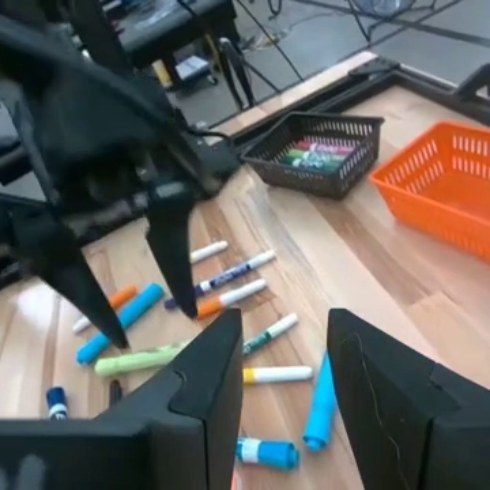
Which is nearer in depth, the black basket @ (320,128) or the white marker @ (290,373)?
the white marker
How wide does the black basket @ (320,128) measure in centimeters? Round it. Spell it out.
seventeen centimetres
